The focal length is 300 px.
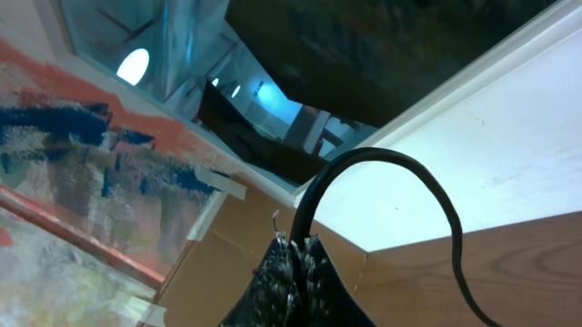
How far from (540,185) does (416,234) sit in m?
0.39

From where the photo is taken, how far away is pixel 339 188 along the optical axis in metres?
0.92

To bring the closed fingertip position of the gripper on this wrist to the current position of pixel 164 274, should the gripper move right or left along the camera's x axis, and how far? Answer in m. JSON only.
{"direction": "left", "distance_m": 0.364}

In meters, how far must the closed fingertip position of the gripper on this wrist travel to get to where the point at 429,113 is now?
0.56

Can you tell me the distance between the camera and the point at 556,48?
1.309ft

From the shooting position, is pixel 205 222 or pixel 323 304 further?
pixel 205 222

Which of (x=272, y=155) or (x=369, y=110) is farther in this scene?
(x=272, y=155)

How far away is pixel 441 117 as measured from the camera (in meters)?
0.56

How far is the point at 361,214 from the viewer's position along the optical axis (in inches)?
37.84

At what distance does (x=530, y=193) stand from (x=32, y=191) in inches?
47.96

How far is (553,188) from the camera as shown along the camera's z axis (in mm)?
555

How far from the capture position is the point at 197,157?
104.1cm

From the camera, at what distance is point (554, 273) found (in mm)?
559

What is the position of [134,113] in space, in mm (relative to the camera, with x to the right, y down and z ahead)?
(-533, -169, 1014)

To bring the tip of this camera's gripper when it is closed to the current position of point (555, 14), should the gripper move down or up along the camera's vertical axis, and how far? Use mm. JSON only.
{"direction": "up", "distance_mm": 234}

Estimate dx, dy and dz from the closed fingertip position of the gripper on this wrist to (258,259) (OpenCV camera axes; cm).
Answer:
(-9.9, 29.2, 89.4)

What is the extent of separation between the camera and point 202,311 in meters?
0.86

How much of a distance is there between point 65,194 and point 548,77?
1.12m

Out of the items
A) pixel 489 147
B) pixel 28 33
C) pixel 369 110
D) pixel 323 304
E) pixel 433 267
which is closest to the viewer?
pixel 323 304

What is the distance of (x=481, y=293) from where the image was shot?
65.9cm

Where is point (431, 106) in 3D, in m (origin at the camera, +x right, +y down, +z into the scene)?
(0.272, -0.105, 0.558)

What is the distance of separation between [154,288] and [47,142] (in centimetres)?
54.0

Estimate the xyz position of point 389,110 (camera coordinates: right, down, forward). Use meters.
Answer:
(0.246, -0.126, 0.715)

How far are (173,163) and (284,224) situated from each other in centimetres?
44.1

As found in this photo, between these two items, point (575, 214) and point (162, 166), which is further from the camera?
point (162, 166)

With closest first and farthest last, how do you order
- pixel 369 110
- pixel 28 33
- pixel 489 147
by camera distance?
pixel 489 147
pixel 369 110
pixel 28 33

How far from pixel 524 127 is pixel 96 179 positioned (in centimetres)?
106.1
